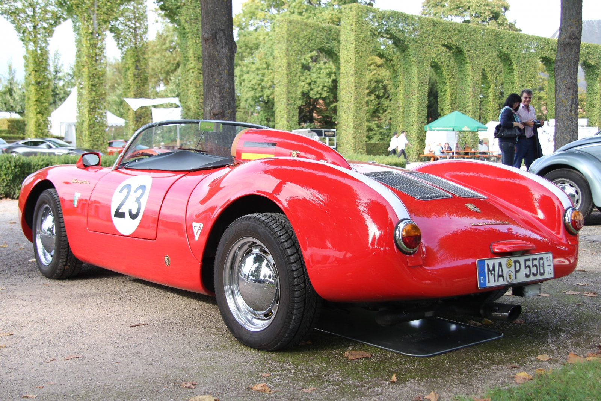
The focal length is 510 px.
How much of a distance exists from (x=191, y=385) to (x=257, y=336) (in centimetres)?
49

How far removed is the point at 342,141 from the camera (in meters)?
23.3

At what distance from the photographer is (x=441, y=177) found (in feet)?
11.6

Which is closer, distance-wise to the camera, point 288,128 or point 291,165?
point 291,165

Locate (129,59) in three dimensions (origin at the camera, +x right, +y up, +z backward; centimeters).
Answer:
(-808, 663, -2406)

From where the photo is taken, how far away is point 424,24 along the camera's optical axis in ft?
82.9

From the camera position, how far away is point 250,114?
152 feet

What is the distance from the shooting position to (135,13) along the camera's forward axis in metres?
23.7

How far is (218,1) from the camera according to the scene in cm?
702

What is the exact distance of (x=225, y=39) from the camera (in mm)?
7152

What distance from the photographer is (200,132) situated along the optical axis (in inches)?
150

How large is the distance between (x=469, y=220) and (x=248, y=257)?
1.17 metres

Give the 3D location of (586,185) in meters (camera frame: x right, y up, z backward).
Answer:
(3.69, 0.19, -6.58)

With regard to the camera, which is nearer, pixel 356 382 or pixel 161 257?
pixel 356 382

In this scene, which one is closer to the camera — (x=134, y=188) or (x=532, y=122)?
(x=134, y=188)

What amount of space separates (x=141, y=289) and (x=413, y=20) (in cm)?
2375

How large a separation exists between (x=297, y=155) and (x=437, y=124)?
809 inches

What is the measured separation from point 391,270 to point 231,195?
1.01m

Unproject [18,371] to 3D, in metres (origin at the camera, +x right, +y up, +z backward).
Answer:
(-1.32, -0.80, -2.38)

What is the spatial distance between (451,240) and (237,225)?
3.55 ft

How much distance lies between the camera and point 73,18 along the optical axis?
23.3 meters

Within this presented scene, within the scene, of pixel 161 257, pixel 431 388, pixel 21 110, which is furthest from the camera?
pixel 21 110

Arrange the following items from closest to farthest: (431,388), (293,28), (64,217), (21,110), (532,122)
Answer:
(431,388) < (64,217) < (532,122) < (293,28) < (21,110)
